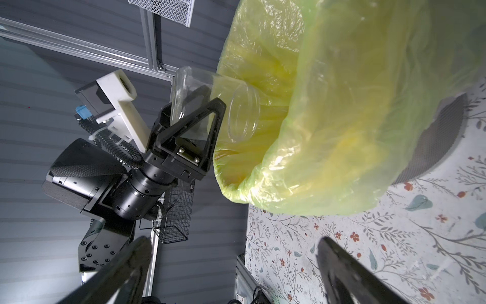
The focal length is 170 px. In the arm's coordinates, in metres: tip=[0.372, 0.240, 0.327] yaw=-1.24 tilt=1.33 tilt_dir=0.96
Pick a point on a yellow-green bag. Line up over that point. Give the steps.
Yellow-green bag: at (355, 67)
Going straight down, the gripper lands at: (480, 242)
Gap right in the picture: about 0.062 m (as if seen from straight overhead; perspective puts the point's pixel left of the landing spot)
Gap up in the picture: about 0.083 m
Picture right, in the arm's axes = (cos(yaw), sin(yaw)) = (cos(-1.24), sin(-1.24)) = (0.325, -0.946)
Picture up, in the arm's axes = (-sin(yaw), cos(yaw)) = (0.946, 0.325)
Move = gap right * picture right + gap up * picture up = 0.062 * (0.325, -0.946) + 0.083 * (0.946, 0.325) = (0.099, -0.032) m
Goal = tip + move = (0.372, 0.240) + (0.099, -0.032) = (0.471, 0.208) m
Distance to move = sqrt(0.099^2 + (-0.032)^2) = 0.104 m
Lined up already (within 0.02 m)? 0.104 >= 0.02, so no
